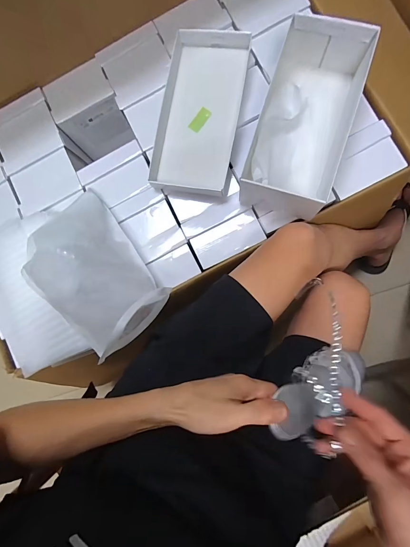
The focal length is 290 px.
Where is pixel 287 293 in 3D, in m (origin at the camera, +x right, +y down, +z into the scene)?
(0.127, 0.030, 0.440)

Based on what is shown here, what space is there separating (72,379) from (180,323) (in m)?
0.307

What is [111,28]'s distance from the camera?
1062 millimetres

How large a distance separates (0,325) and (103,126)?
49.1 cm

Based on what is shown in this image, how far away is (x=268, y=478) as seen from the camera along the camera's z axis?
0.400 meters

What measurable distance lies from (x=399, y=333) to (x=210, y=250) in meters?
0.591

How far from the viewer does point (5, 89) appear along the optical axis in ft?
2.817

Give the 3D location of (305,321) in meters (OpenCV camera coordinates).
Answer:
(0.169, 0.081, 0.479)

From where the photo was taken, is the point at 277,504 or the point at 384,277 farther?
the point at 384,277

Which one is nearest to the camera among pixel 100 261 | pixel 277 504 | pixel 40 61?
pixel 277 504

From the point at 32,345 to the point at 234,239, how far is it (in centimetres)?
44.1

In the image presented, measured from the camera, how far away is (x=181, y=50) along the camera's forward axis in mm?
561

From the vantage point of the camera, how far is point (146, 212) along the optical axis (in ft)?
1.921

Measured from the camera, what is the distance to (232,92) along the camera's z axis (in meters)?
0.559

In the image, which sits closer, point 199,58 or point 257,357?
point 257,357

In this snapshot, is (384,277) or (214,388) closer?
(214,388)

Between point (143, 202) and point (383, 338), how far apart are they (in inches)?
29.06

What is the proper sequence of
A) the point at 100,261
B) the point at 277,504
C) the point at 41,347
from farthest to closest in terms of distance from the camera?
the point at 41,347
the point at 100,261
the point at 277,504

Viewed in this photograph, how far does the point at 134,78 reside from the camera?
0.609m

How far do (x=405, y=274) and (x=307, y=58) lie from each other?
23.40 inches

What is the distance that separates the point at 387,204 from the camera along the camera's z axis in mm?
614

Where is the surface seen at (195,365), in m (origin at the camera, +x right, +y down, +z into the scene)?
(-0.015, 0.142, 0.444)

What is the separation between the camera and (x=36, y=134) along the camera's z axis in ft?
2.021
